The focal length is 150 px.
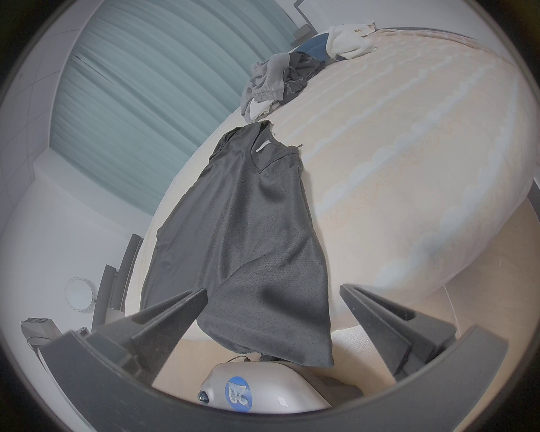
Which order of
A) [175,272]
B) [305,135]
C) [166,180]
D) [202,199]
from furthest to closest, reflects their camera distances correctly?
[166,180] → [202,199] → [175,272] → [305,135]

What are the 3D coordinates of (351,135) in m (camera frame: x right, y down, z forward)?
(0.093, -0.092, 0.139)

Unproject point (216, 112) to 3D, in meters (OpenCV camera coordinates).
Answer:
(-0.575, -1.116, 1.311)

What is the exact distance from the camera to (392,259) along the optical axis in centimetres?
7.4

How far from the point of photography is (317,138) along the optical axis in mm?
176

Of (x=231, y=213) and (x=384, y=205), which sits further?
(x=231, y=213)

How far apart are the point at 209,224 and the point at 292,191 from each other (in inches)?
6.47

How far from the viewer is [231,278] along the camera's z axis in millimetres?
130

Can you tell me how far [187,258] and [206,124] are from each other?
5.518 ft

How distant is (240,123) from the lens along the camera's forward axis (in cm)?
52.3

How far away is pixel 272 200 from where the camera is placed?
0.161 metres

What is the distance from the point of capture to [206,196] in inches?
12.22

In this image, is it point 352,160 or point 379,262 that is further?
point 352,160

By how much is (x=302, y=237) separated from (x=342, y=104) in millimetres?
221

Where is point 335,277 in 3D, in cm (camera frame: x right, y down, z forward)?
(4.7, 4.3, 9.2)

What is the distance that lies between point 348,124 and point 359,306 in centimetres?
19.3

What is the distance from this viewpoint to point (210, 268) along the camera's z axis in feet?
0.590

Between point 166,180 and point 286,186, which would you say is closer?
point 286,186

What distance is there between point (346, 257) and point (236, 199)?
16.8 centimetres

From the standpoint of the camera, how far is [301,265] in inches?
4.10

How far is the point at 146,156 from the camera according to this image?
1.464m

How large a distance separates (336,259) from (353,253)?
13mm

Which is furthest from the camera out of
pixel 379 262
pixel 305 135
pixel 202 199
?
pixel 202 199
